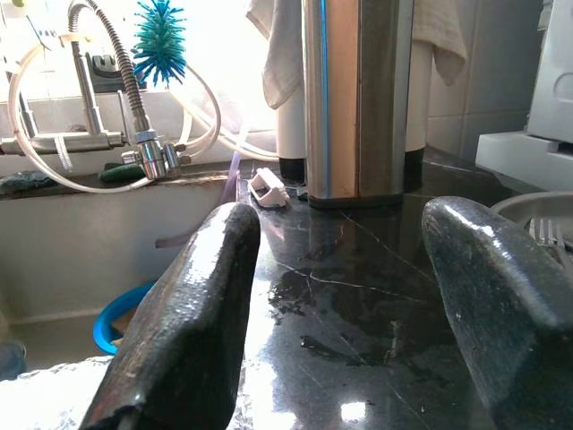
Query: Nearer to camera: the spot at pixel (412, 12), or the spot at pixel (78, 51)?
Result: It's the spot at pixel (412, 12).
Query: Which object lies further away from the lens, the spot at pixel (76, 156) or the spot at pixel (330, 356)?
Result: The spot at pixel (76, 156) is more distant.
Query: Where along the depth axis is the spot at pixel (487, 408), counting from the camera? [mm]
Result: Maybe 69mm.
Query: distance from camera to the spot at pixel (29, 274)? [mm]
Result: I'd estimate 558mm.
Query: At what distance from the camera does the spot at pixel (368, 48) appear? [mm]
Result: It's 318mm away.
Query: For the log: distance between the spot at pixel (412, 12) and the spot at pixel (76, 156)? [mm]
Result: ~485mm
